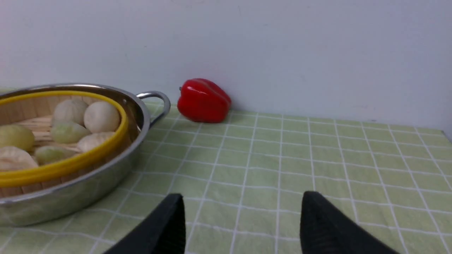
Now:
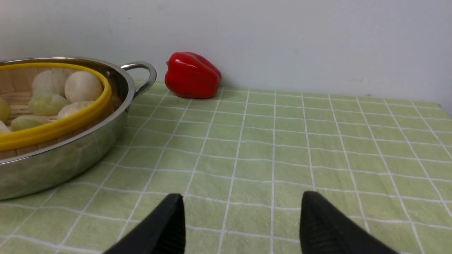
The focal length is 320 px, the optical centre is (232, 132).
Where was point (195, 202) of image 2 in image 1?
[204, 231]
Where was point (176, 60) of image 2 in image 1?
[189, 87]
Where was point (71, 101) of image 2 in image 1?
[90, 131]
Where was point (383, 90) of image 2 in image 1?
[387, 117]
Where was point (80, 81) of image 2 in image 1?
[99, 112]
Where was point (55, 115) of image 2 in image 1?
[75, 143]
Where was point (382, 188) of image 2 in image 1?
[382, 219]
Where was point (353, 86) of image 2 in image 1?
[358, 112]
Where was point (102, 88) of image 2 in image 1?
[120, 118]
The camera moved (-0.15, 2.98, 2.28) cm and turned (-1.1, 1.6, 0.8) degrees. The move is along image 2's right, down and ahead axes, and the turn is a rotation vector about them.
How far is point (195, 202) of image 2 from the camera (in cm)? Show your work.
Same point in image 1: (204, 231)
Lens distortion: small
Without the rotation = (204, 231) rotated by (1.1, -1.6, -0.8) degrees = (196, 225)
Disparity in y = 225 - 202 = 23 px
Pixels from centre = 225 - 132 = 93 px
Depth = (focal length · move down - pixels from centre · move ahead) / disparity = (320 · 2.98 - 93 · 2.28) / 23 = (953.6 - 212.04) / 23 = 741.56 / 23 = 32.2 cm
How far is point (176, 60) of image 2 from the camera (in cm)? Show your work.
Same point in image 1: (189, 87)
Lens distortion: small
Without the rotation = (189, 87) rotated by (1.1, -1.6, -0.8) degrees = (179, 81)
Disparity in y = 81 - 60 = 21 px
Pixels from centre = 81 - 132 = -51 px
Depth = (focal length · move down - pixels from centre · move ahead) / disparity = (320 · 2.98 - (-51) · 2.28) / 21 = (953.6 - (-116.28)) / 21 = 1069.88 / 21 = 50.9 cm
